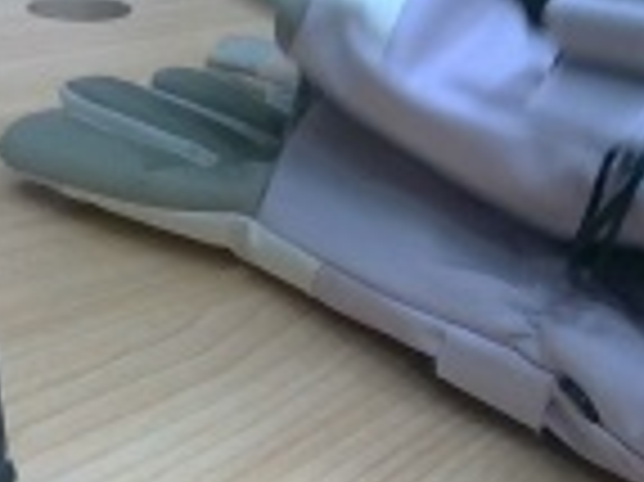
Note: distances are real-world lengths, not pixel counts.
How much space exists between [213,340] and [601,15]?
11.6cm

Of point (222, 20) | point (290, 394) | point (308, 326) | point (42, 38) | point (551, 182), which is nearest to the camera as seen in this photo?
point (551, 182)

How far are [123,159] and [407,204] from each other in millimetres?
89

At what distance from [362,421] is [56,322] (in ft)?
0.26

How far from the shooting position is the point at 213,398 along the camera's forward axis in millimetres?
218

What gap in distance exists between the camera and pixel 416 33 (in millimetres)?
208

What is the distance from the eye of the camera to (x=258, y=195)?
259mm

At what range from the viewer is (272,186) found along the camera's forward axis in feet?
0.83

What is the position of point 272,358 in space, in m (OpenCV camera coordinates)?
(-0.011, 0.028, 0.234)

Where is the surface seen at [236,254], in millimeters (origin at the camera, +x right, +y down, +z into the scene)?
(-23, 4, 268)

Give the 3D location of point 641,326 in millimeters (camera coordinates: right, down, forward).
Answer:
(66, 18, 199)

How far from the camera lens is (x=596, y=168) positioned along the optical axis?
0.631 ft

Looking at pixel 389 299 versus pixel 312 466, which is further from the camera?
pixel 389 299

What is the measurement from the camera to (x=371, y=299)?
23.5cm

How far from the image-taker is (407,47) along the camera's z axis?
0.21m

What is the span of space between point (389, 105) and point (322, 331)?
6.4 centimetres

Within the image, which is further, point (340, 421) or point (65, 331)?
point (65, 331)

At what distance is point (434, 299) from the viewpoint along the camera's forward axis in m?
0.22

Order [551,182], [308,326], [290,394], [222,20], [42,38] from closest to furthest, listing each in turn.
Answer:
[551,182]
[290,394]
[308,326]
[42,38]
[222,20]

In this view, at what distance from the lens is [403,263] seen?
23.0 cm

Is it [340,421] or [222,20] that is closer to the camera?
[340,421]

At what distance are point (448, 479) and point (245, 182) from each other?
10.2 centimetres

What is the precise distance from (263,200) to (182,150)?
37mm
